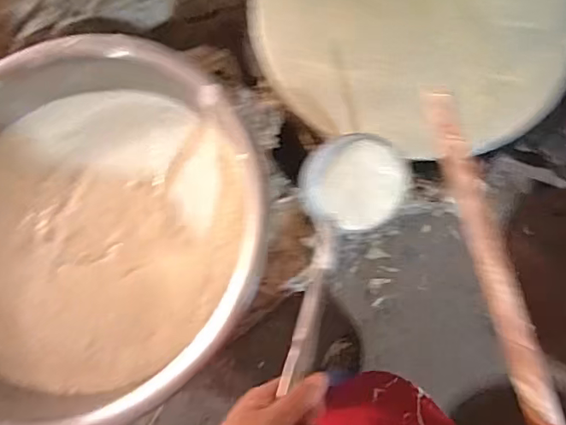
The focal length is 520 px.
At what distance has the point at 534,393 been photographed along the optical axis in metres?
0.37

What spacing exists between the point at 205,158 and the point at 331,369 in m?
0.73

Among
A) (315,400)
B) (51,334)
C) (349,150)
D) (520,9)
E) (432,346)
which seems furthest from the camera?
(432,346)

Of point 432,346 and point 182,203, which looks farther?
point 432,346

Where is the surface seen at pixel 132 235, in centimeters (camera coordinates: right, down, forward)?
(-20.3, 3.0, 79.3)

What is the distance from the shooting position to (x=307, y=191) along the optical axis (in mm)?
469

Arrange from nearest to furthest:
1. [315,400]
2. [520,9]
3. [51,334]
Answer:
[315,400]
[520,9]
[51,334]

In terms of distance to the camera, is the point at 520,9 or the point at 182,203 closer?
the point at 520,9

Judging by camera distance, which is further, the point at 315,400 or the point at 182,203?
the point at 182,203

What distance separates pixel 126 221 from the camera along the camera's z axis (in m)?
0.80

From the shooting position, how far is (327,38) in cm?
59.1

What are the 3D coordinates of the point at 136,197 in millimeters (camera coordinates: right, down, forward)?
(-199, -25, 797)

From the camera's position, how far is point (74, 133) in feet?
2.73

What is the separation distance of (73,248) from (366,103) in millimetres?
478

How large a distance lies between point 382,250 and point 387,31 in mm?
878

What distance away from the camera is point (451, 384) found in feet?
4.25

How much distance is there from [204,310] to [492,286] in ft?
1.47

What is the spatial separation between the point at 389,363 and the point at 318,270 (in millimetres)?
1009

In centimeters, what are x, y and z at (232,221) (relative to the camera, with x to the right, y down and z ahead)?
(-6.4, 1.1, 76.5)

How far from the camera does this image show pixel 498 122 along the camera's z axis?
0.54 metres

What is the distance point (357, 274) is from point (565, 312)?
1.877 ft

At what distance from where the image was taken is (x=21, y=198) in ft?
2.69

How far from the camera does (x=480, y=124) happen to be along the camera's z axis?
0.53 m
